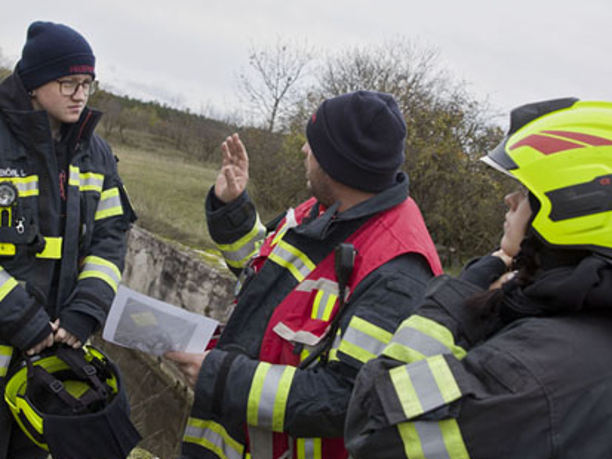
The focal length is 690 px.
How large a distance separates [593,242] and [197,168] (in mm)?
24687

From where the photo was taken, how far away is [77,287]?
2.67m

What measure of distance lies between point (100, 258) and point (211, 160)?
88.1 ft

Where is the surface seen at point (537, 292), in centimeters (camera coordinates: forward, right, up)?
(153, 49, -14)

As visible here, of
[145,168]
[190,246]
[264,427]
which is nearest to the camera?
[264,427]

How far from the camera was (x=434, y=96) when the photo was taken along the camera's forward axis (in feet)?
42.5

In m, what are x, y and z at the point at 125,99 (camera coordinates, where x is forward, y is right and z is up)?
(49.71, -13.11, 9.40)

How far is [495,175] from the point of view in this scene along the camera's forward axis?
1187 centimetres

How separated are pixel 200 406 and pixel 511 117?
1263mm

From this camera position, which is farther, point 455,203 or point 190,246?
point 455,203

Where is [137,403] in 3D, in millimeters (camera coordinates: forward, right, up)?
(7010, -1758, -1813)

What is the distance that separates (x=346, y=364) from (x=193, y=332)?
523 millimetres

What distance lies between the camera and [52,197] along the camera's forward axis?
8.35 feet

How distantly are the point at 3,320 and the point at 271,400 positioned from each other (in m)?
1.02

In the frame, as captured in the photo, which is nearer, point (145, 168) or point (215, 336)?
point (215, 336)

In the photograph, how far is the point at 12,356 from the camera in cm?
249

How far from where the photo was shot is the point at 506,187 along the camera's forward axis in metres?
11.8

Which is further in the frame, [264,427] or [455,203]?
[455,203]

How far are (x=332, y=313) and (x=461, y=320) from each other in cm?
59

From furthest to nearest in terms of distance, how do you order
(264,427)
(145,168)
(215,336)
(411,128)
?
(145,168), (411,128), (215,336), (264,427)

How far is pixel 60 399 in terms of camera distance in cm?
242

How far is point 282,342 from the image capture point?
2.22m

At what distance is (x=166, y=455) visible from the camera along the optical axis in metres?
6.06
